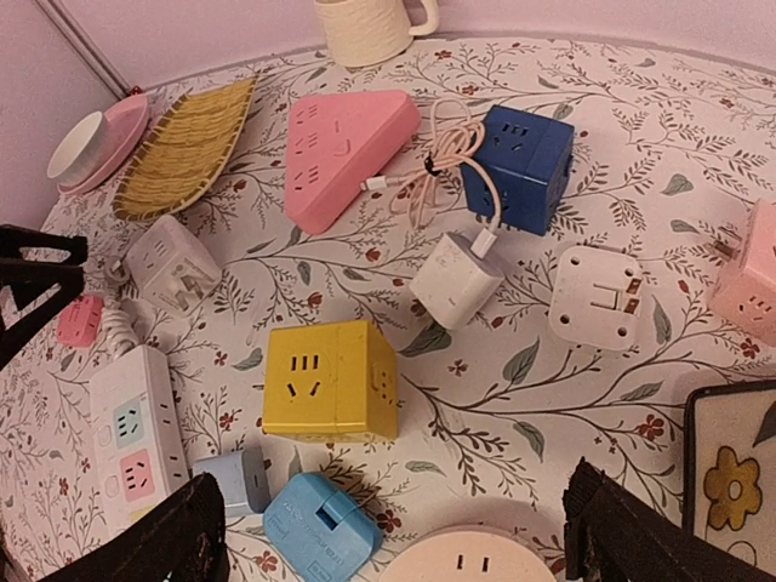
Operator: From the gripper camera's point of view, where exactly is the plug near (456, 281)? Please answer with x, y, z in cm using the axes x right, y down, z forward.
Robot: (3.8, -0.4, 23.2)
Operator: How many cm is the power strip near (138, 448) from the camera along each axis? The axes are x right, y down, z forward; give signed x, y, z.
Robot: (-18.1, 11.5, 24.5)
